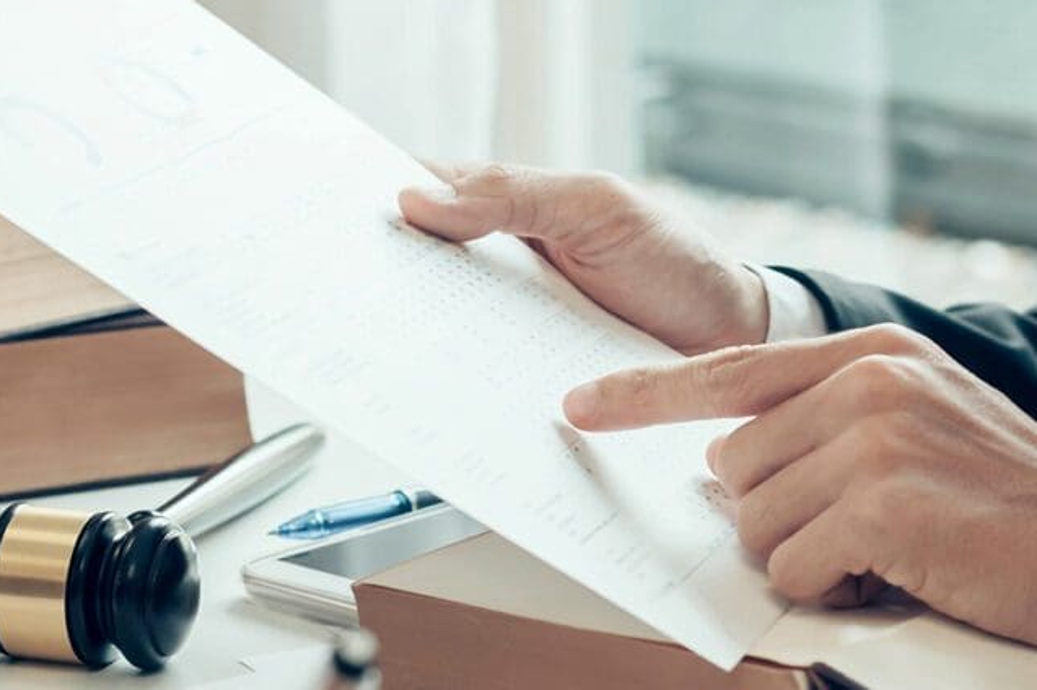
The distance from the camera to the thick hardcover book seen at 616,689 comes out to nine hundred ninety-two millimetres.
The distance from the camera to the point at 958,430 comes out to one thousand twenty millimetres.
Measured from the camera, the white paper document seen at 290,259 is one thousand forty-seven millimetres away.
